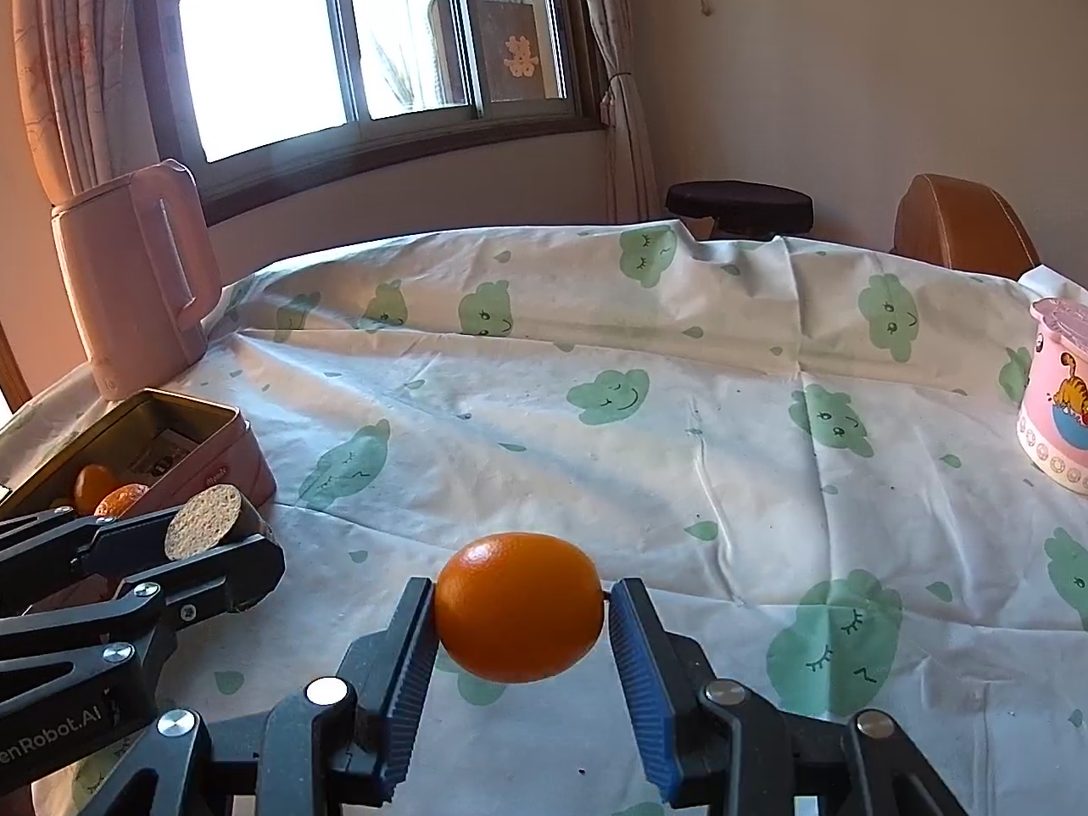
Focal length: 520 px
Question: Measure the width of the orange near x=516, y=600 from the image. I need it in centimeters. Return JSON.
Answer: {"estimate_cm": 3.7}

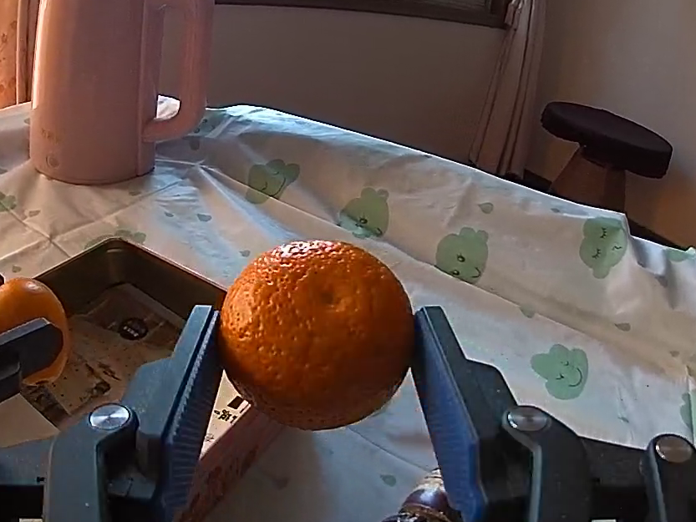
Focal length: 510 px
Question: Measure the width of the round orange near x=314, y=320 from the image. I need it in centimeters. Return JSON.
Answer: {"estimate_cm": 4.3}

